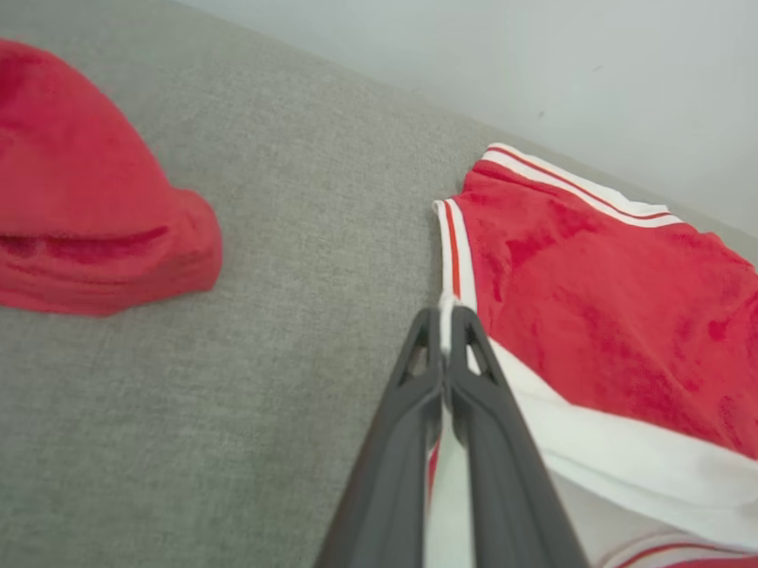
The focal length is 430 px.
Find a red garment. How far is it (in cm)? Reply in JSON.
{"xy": [30, 201], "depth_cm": 11.6}
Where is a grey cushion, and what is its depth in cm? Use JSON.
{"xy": [123, 448], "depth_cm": 12.4}
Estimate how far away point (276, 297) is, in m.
0.167
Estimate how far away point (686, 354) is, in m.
0.230
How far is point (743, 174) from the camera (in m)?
0.707
